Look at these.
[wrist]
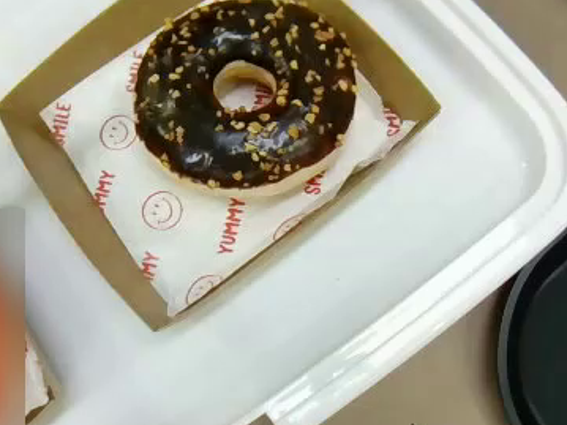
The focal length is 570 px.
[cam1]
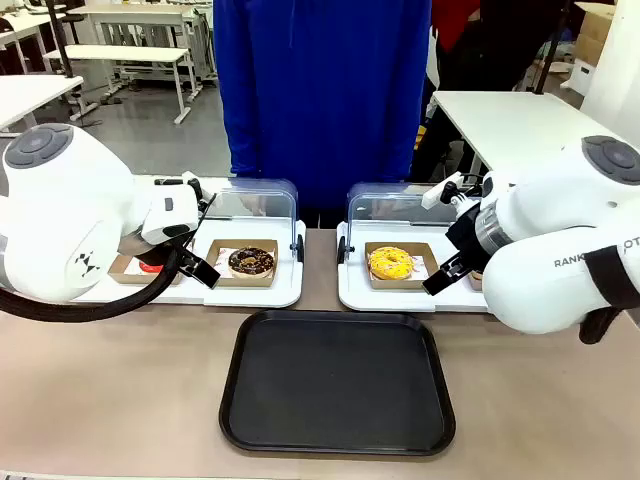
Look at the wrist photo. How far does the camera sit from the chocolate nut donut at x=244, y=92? 24.5 cm
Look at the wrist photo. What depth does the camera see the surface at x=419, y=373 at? 22.8 cm
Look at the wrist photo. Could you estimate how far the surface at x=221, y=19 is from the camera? 23.2 cm
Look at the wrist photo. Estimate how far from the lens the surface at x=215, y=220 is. 24.1 cm
